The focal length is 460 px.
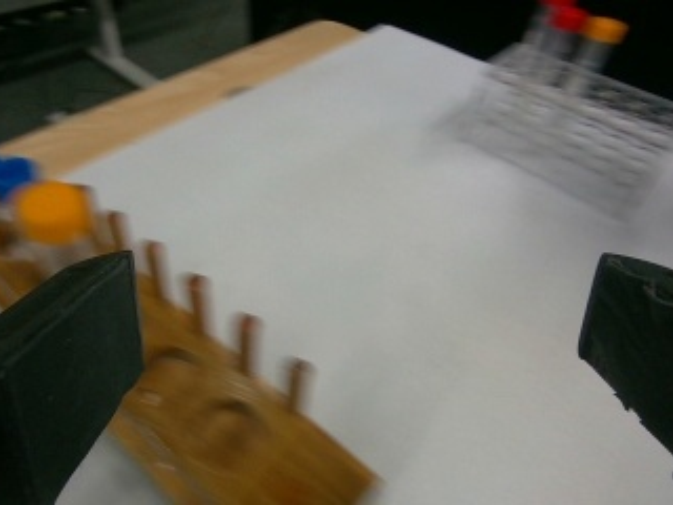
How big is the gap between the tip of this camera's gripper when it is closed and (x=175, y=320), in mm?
85

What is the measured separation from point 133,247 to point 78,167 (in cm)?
13.2

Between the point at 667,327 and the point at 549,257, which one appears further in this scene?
the point at 549,257

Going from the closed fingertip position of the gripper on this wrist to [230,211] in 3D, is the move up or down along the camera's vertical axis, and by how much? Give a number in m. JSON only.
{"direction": "up", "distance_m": 0.038}

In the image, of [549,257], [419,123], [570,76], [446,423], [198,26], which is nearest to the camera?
[446,423]

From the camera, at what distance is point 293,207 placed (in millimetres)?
345

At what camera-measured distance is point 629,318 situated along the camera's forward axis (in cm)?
7.6

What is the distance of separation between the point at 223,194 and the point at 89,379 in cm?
28.7

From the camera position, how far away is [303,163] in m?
0.385

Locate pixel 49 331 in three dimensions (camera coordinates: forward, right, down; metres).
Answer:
(0.060, -0.039, 0.011)

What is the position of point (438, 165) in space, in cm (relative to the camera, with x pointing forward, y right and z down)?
(40.7, 8.9, -7.7)

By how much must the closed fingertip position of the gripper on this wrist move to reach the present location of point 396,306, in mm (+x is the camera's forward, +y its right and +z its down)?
(180, 33, 27)

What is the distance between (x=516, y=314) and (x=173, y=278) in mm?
222

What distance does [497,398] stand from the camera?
0.846 ft

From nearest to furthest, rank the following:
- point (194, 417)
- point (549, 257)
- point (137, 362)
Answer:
point (137, 362) < point (194, 417) < point (549, 257)

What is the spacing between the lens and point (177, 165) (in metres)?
0.362

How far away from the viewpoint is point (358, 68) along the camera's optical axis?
1.697ft

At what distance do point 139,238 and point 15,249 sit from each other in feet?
0.410

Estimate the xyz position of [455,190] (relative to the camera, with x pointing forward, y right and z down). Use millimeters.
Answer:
(385, 98, -52)

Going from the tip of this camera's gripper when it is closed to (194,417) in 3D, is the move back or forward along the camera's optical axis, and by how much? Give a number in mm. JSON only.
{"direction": "forward", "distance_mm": 30}

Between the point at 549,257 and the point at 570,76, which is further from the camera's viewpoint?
the point at 570,76

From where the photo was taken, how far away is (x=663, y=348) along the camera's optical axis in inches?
2.78

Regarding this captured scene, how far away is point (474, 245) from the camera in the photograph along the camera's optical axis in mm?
342

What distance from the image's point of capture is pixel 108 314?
74 mm

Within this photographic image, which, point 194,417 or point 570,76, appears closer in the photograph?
point 194,417

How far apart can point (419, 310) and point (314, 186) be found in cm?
13.5

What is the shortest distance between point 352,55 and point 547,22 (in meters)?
0.221
